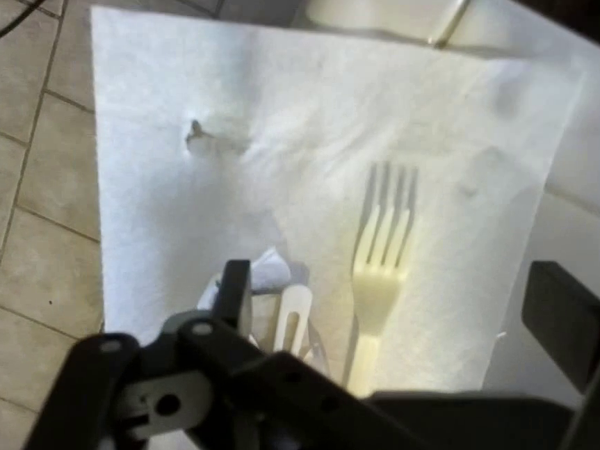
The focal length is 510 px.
Which sits closer to the camera, the pale yellow plastic fork at x=376, y=293 or the spot at x=592, y=409, in this frame? Reply in plain English.
=> Closer: the spot at x=592, y=409
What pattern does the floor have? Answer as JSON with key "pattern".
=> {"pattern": "tiled"}
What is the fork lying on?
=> a white paper sheet
closest to cam between the spot at x=31, y=170 and the spot at x=473, y=259? Reply in plain English.
=> The spot at x=473, y=259 sits closer.
Do you think the spot at x=186, y=385 or the white paper sheet at x=147, y=201 is closer to the camera? Reply in plain English.
=> The spot at x=186, y=385 is in front.
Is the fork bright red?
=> No, the fork is pale yellow.
